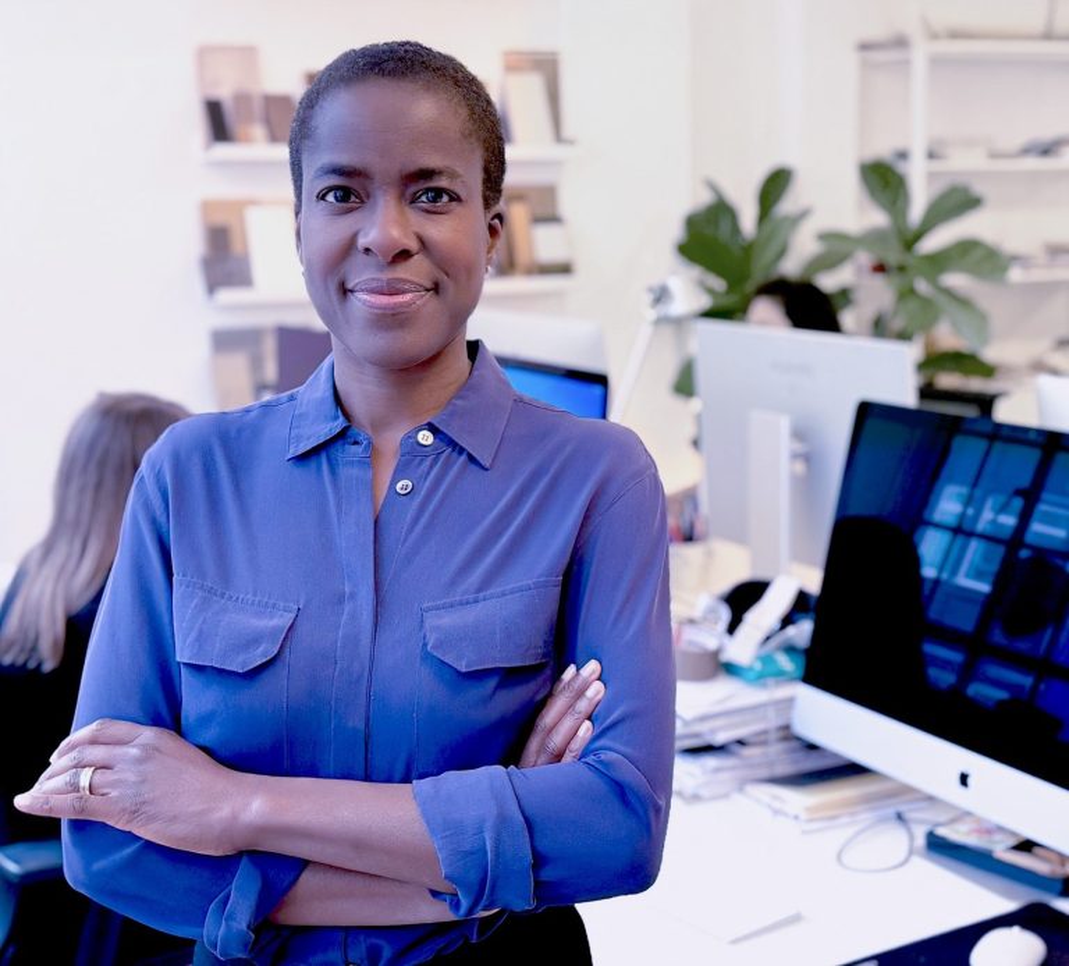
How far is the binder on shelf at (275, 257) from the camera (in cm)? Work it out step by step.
Edges: (265, 202), (280, 301)
Real size: about 32.1 cm
Size in the image = sqrt((280 - 265)^2 + (301 - 202)^2) = 100 px
Focal length: about 1410 px
Distance = focal length * real size / size in the image = 1410 * 32.1 / 100 = 452.6 cm
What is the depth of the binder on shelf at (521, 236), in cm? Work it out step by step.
Edges: (517, 197), (521, 275)
Real size: about 26.7 cm
Size in the image = sqrt((521 - 517)^2 + (275 - 197)^2) = 78 px
Distance = focal length * real size / size in the image = 1410 * 26.7 / 78 = 482.7 cm
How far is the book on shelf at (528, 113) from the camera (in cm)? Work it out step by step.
Edges: (519, 72), (534, 146)
Real size: about 25.5 cm
Size in the image = sqrt((534 - 519)^2 + (146 - 72)^2) = 76 px
Distance = focal length * real size / size in the image = 1410 * 25.5 / 76 = 473.1 cm
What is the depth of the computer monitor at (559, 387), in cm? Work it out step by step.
Edges: (499, 365), (608, 384)
Real size: about 18.1 cm
Size in the image = sqrt((608 - 499)^2 + (384 - 365)^2) = 111 px
Distance = focal length * real size / size in the image = 1410 * 18.1 / 111 = 229.9 cm
